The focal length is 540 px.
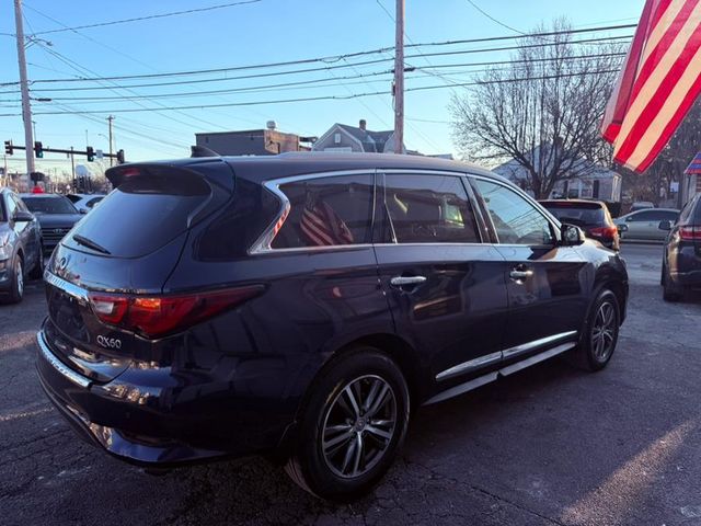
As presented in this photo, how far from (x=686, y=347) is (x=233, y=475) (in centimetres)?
496

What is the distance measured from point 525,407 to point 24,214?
738cm

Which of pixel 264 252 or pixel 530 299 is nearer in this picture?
pixel 264 252

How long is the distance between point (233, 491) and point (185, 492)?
0.26 m

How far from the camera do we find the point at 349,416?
2766 mm

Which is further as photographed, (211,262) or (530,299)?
(530,299)

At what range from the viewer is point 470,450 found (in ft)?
11.1

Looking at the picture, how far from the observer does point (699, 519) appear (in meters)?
2.70

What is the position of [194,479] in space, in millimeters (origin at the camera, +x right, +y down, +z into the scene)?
(-876, 1215, 3008)

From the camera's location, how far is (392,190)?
3.14m

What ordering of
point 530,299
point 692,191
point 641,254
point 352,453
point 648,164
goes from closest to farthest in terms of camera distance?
point 352,453 < point 530,299 < point 648,164 < point 641,254 < point 692,191

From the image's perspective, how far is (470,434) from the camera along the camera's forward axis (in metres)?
3.59

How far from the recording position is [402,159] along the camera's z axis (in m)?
3.37

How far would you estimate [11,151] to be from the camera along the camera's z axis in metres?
34.9

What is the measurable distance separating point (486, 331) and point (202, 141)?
138 ft

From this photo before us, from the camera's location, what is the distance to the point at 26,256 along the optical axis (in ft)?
26.1

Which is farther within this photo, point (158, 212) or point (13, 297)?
point (13, 297)

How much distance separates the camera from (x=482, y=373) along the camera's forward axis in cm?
352

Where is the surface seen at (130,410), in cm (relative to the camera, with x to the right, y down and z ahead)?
(-92, 62, 224)

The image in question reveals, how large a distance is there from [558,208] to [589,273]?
6.44m

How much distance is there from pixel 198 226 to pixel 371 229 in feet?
3.17

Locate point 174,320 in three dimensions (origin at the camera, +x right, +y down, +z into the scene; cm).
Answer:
(-73, 24, 221)

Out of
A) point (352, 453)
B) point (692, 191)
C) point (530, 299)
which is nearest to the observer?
point (352, 453)
